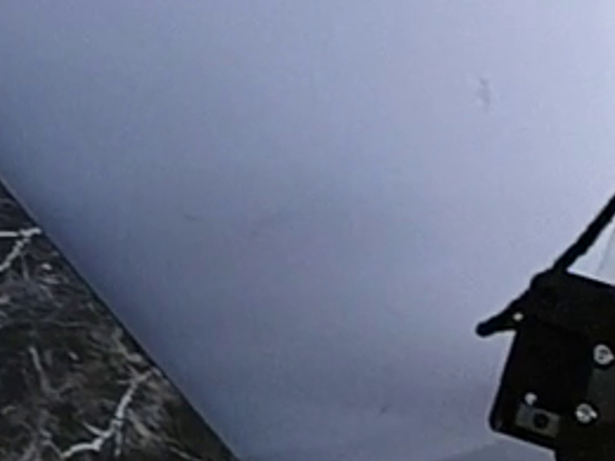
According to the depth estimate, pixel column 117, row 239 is 816 millimetres from the camera.
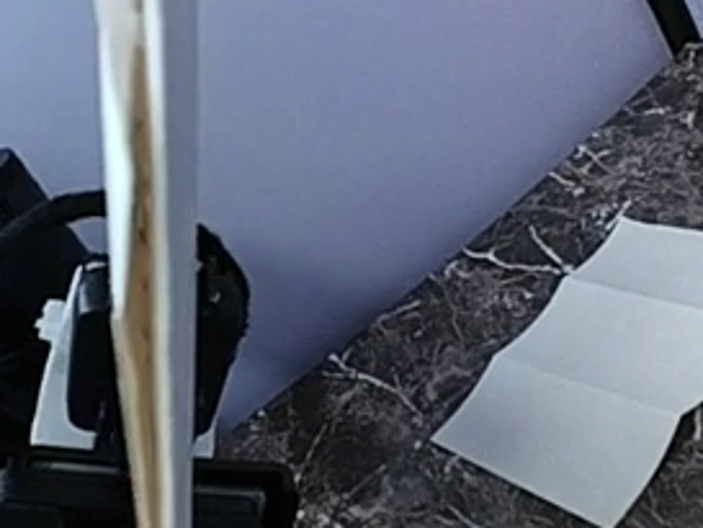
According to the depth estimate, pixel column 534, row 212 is 833 millimetres from the camera.
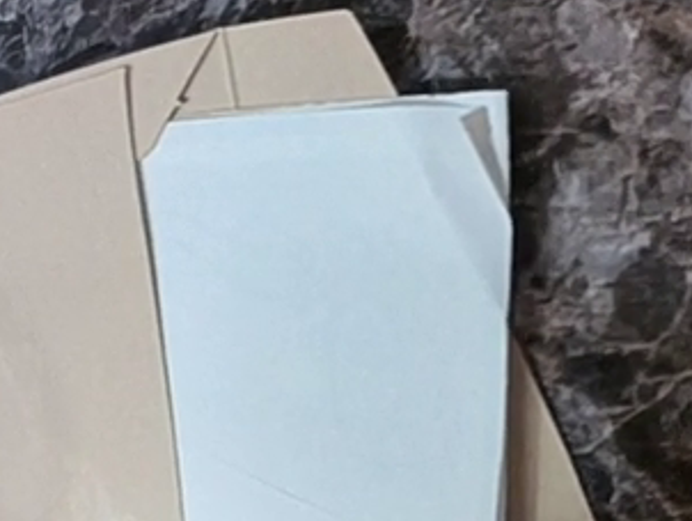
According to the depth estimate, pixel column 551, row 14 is 84 millimetres from the camera.
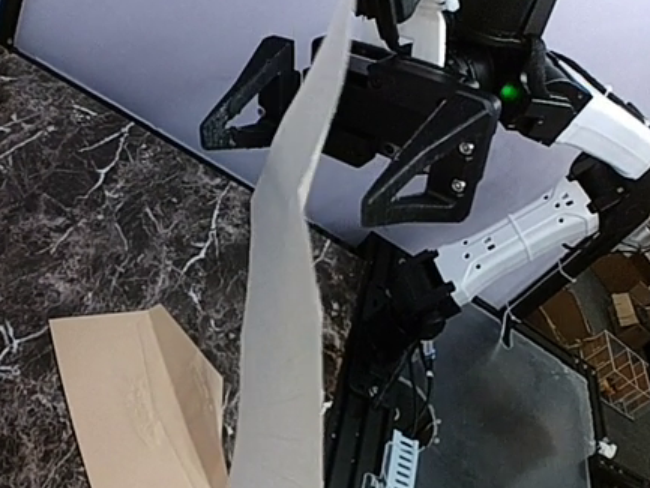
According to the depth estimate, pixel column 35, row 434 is 380 millimetres from the camera.
